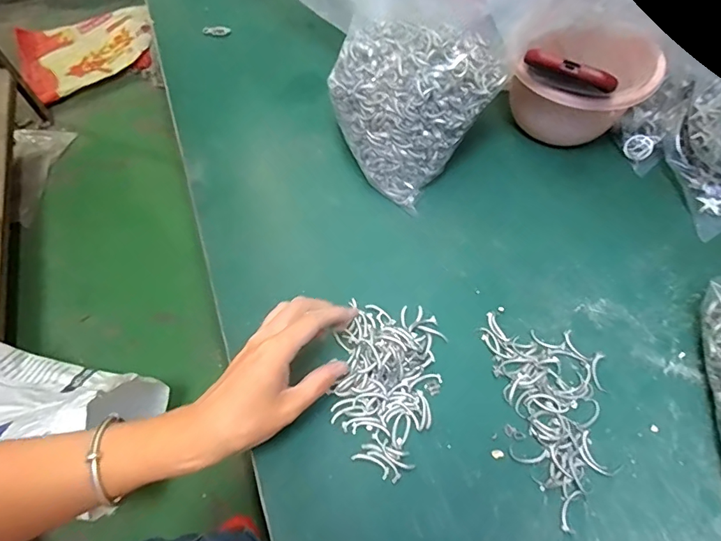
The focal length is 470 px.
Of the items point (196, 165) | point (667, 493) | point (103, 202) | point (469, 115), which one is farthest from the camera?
point (103, 202)

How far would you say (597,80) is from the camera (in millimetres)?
404

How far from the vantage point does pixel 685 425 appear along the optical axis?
0.37 meters

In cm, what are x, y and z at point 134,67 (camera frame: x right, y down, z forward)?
(-79.7, -71.6, 166.1)

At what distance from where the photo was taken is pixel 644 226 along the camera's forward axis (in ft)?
1.54

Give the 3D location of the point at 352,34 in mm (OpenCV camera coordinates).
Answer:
(-8, -224, 446)

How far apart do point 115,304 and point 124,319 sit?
5.2 centimetres

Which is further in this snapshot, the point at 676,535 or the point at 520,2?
the point at 520,2

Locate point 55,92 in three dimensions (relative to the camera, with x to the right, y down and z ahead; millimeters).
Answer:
(-1039, -608, 1604)

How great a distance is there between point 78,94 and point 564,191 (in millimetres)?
1719

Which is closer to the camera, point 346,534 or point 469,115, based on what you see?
point 346,534

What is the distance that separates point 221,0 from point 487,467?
0.66 metres

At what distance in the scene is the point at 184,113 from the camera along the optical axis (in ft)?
1.79

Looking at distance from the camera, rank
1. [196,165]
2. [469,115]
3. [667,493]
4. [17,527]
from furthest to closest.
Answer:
[196,165]
[469,115]
[667,493]
[17,527]

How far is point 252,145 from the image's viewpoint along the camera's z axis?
1.709ft

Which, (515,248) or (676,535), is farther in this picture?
(515,248)

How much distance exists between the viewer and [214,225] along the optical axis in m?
0.48

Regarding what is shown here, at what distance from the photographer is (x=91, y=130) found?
5.122 ft

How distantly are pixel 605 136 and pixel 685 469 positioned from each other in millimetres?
344

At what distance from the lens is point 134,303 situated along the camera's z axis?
125.5cm

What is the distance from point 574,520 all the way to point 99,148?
1659 millimetres

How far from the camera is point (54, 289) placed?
4.119 feet

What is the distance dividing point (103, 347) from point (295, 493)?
3.470ft
